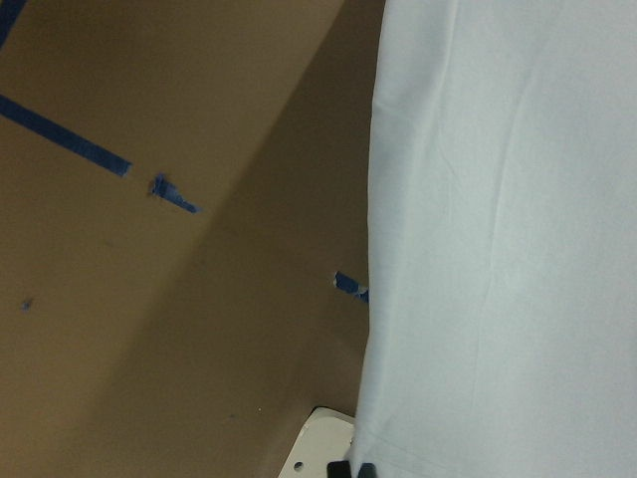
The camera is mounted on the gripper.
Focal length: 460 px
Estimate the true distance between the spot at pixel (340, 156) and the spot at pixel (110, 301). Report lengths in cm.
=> 17.1 centimetres.
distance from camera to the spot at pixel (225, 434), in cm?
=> 31.0 centimetres.
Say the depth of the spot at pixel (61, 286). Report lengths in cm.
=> 27.7 centimetres.
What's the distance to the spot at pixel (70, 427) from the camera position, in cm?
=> 28.7 centimetres.
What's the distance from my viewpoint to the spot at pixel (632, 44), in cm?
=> 32.5 centimetres.
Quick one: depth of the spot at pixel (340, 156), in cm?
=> 30.5 centimetres.
